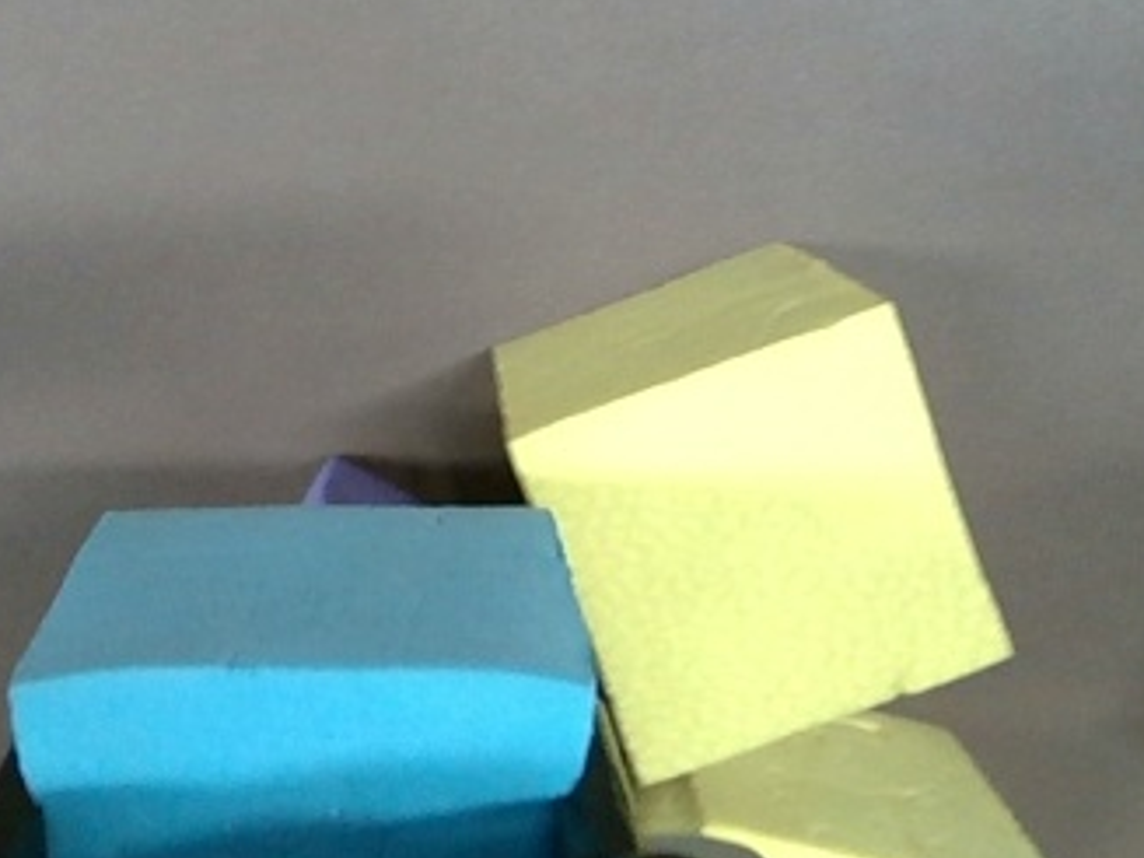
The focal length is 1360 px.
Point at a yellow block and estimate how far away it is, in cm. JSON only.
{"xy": [722, 436], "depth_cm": 20.2}
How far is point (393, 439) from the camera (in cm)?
26.6
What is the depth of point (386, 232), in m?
0.261
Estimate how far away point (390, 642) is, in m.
0.138
